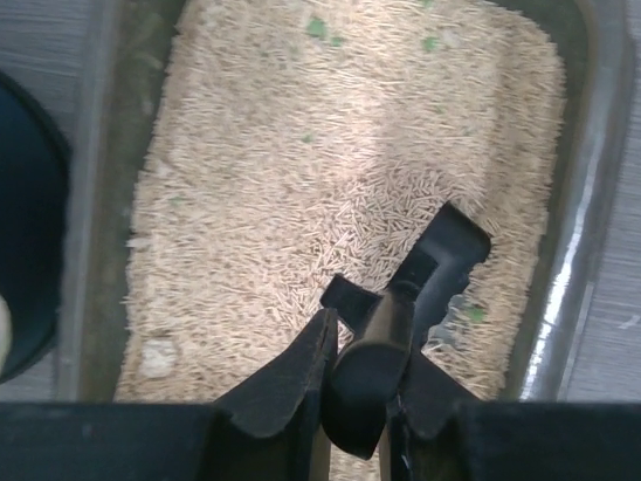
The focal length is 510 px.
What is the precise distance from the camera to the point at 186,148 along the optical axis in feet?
1.00

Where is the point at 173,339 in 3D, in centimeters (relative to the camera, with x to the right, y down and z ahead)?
(-8.9, 6.1, 31.7)

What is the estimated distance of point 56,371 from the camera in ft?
0.86

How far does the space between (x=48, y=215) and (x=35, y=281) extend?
0.04 m

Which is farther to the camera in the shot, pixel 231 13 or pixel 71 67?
pixel 71 67

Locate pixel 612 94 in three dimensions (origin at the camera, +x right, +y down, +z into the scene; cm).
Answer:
(11.0, -5.5, 18.3)

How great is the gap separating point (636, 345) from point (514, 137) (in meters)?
0.15

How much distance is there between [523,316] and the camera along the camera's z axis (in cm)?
28.1

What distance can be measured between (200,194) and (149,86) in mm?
65

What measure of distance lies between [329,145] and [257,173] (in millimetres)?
45

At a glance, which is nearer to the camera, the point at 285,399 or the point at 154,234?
the point at 285,399

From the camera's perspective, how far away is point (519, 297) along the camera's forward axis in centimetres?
28.2

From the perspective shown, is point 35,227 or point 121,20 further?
point 35,227

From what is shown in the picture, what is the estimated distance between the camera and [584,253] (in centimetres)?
20.5

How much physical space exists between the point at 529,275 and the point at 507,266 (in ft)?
0.05

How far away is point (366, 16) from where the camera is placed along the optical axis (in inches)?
11.31

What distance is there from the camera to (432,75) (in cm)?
27.9

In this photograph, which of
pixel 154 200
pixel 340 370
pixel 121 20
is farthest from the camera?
pixel 154 200

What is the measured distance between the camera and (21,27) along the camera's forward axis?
344mm

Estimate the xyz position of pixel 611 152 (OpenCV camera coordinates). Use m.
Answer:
(0.114, -0.035, 0.191)

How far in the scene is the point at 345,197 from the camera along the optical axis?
0.29 m

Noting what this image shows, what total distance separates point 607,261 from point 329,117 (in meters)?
0.18

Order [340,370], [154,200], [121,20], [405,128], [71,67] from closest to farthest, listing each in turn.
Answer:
[340,370] → [121,20] → [405,128] → [154,200] → [71,67]
